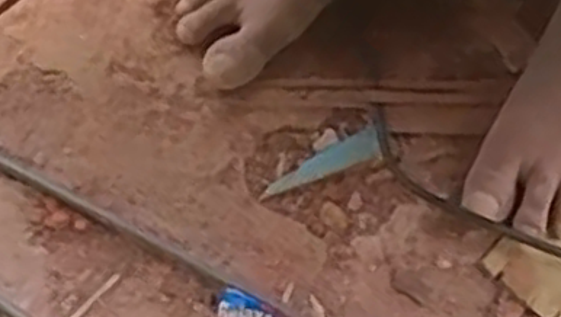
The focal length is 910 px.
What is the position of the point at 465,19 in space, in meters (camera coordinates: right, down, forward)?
(0.133, -0.099, 0.649)

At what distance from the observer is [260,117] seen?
61.5 centimetres

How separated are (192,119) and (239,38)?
63mm

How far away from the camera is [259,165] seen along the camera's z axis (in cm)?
60.3

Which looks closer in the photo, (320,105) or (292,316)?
(292,316)

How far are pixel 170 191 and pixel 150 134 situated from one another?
4.2 cm

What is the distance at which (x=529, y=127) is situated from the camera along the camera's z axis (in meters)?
0.567

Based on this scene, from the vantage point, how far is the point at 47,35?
643 mm

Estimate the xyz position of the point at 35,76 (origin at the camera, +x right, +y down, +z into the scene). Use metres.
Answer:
(-0.166, -0.056, 0.628)

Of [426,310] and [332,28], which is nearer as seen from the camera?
[426,310]

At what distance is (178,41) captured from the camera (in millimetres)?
637

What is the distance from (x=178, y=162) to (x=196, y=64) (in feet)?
0.243

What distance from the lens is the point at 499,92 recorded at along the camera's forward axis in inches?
24.44

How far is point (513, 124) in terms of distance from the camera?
0.572m

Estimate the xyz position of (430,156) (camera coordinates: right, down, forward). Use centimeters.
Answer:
(10.0, -0.1, 60.3)

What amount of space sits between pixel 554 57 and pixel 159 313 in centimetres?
29.5

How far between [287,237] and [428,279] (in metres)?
0.094

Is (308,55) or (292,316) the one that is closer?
(292,316)

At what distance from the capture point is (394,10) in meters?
0.666

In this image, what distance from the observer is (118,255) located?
1.896ft

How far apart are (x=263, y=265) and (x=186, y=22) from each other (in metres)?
0.179
